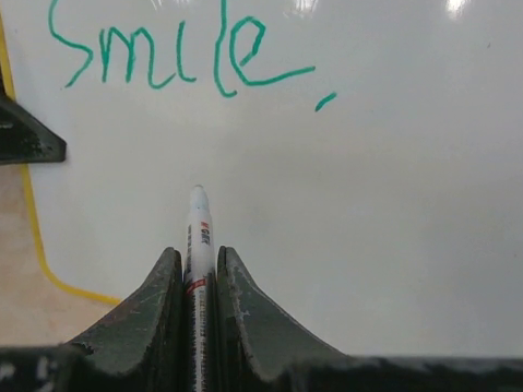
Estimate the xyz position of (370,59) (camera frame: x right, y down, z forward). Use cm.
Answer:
(4.9, -6.2, 22.0)

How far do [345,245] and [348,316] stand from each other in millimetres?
49

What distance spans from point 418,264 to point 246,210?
9.8 centimetres

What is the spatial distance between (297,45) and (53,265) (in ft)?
0.775

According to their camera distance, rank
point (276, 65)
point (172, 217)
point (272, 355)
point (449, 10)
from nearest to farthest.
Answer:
1. point (272, 355)
2. point (449, 10)
3. point (276, 65)
4. point (172, 217)

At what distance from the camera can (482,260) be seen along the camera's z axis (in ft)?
0.834

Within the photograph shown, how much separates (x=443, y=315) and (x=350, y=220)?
7.7cm

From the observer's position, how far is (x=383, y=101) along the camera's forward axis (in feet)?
0.747

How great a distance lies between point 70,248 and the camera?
32.2 centimetres

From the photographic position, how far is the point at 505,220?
9.51 inches

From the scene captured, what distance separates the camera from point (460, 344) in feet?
0.920

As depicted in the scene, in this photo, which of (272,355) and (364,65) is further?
(364,65)

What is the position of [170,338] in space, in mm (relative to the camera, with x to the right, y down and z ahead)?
(-18, 28, 93)

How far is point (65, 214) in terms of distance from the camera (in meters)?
0.310

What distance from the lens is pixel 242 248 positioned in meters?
0.287

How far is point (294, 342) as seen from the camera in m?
0.082

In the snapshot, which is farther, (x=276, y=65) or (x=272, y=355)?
(x=276, y=65)

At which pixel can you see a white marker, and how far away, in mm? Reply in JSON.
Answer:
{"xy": [198, 242], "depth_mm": 152}
